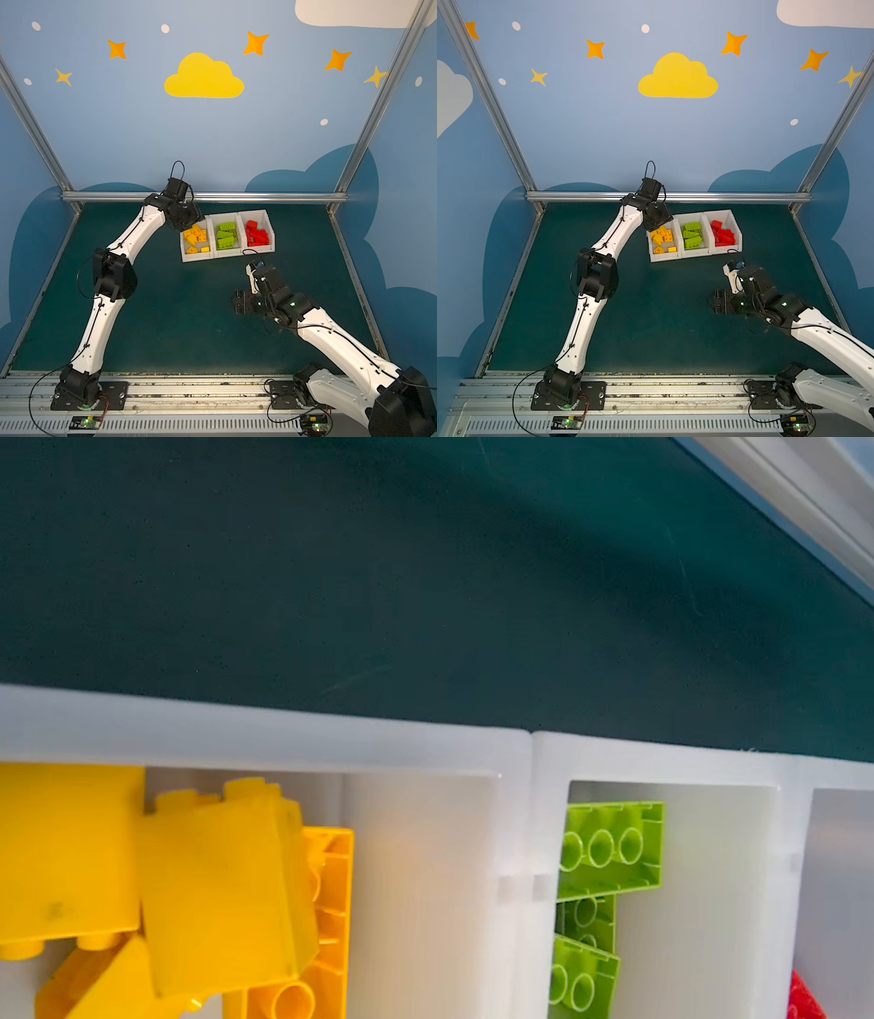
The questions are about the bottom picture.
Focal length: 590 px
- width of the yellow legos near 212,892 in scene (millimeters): 40
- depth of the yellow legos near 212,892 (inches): 5.4
